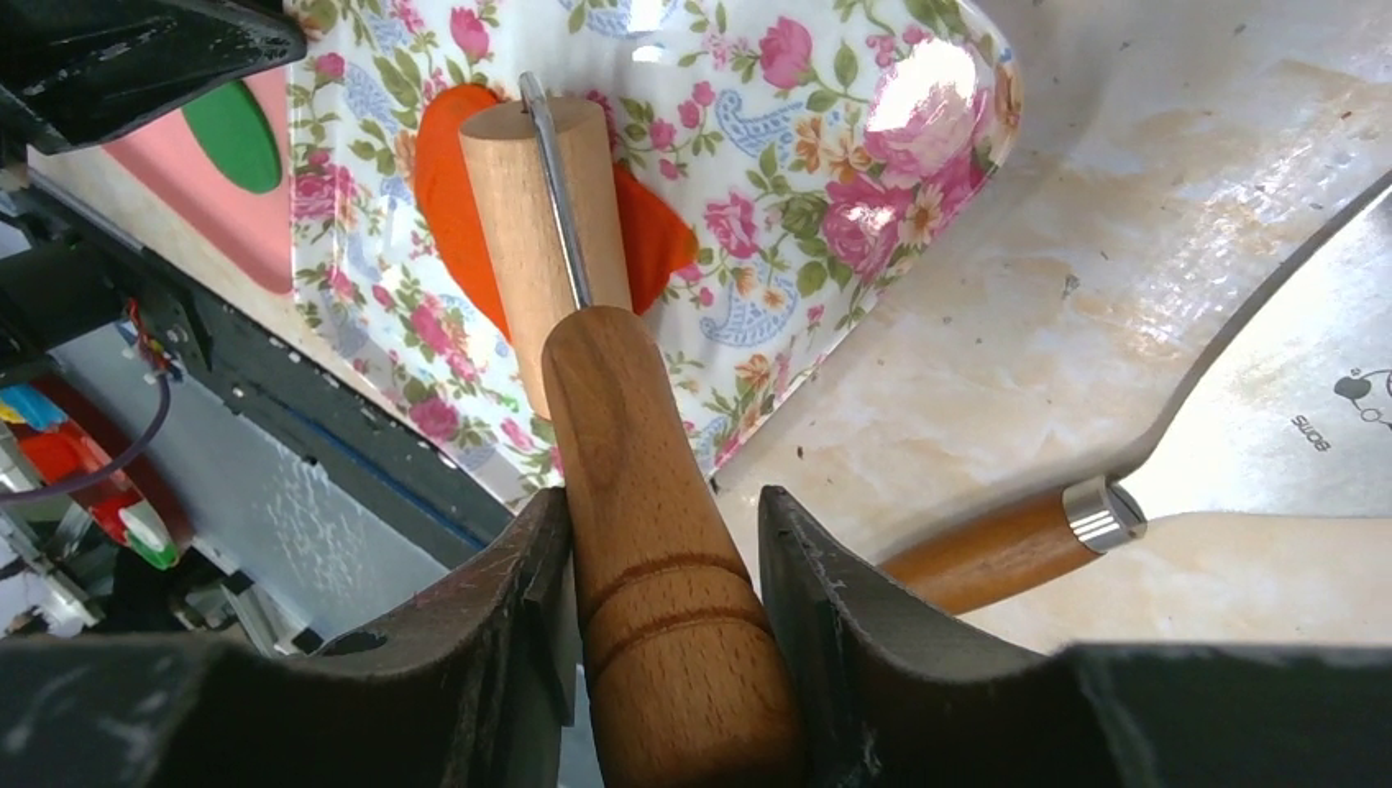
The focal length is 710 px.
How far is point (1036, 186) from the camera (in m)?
0.16
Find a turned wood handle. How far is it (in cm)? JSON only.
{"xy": [1002, 554], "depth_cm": 20.5}
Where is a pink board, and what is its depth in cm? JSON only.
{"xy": [238, 217], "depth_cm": 36.3}
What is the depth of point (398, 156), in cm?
27.2
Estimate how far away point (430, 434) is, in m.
0.36
